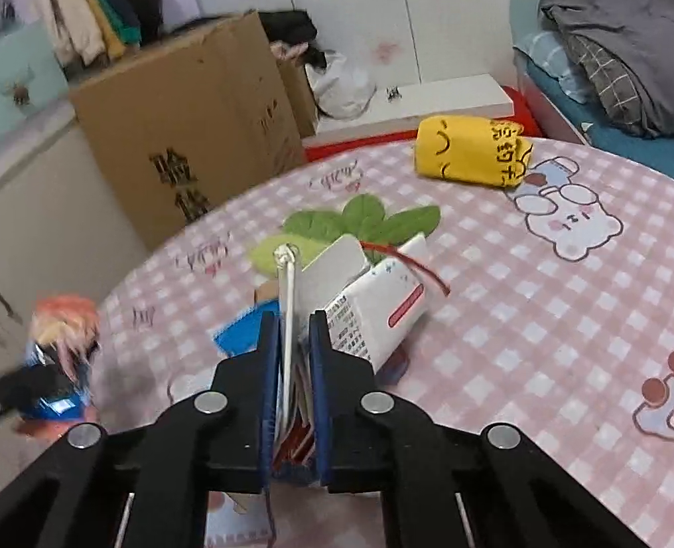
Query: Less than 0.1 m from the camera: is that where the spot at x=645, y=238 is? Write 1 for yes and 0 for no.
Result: 0
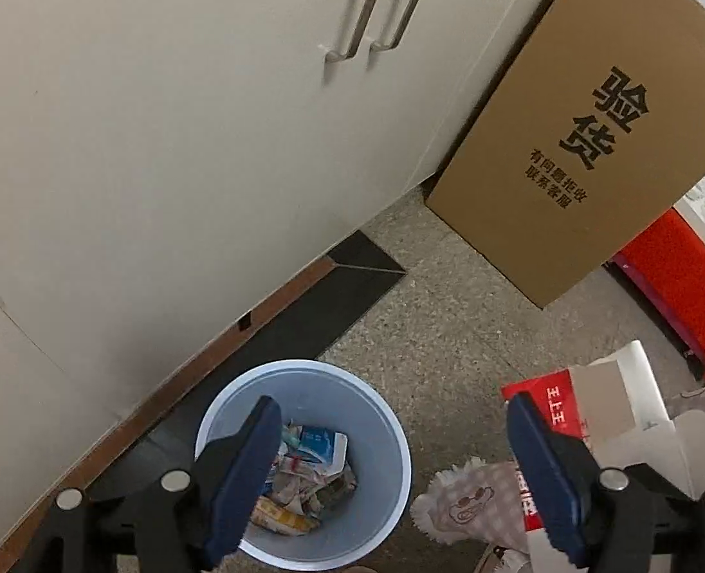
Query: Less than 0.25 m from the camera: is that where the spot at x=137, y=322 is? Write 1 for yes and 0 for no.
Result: 0
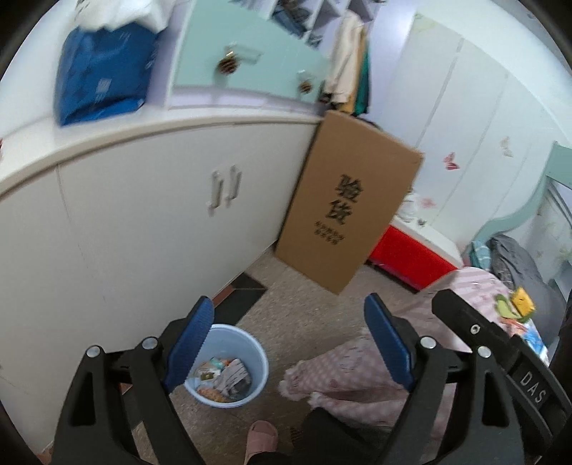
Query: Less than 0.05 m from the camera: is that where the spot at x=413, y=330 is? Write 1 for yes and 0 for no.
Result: 0
